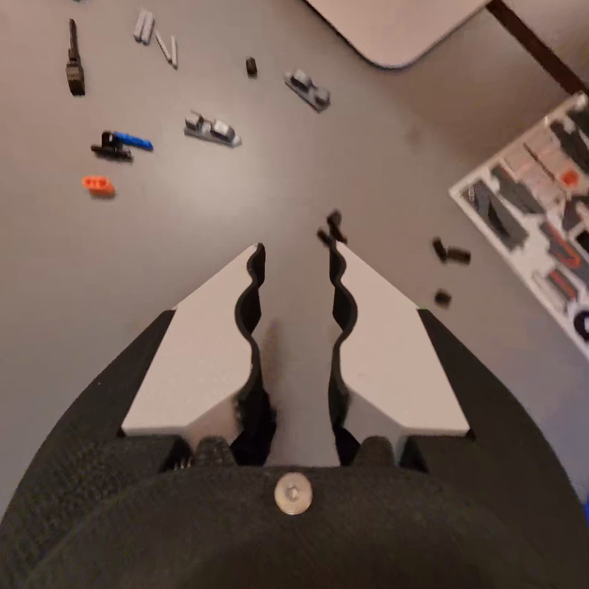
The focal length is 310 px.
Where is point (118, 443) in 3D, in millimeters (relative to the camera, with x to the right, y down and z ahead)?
(-33, 28, 62)

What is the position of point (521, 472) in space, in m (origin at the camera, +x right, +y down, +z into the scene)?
(0.040, 0.031, 0.058)

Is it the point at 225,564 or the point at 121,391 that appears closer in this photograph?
the point at 225,564

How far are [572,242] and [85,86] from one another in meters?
0.364

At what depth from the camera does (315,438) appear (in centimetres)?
19.2

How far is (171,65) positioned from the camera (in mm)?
217

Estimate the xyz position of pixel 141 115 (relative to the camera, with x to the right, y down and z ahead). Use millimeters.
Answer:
(-105, -124, 209)

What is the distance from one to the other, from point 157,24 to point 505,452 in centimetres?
31.3

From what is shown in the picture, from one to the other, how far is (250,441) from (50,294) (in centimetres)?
14.6

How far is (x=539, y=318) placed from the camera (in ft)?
0.712

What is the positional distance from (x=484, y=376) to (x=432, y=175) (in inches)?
7.63

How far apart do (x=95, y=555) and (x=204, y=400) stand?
28 millimetres

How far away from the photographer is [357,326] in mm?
88

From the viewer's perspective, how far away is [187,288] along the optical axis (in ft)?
0.645

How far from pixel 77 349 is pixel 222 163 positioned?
146 millimetres

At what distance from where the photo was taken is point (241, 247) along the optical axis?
0.670 ft

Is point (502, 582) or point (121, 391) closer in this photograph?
point (502, 582)

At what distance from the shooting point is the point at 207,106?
215 millimetres

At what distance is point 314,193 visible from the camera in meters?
0.214

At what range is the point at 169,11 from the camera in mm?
223
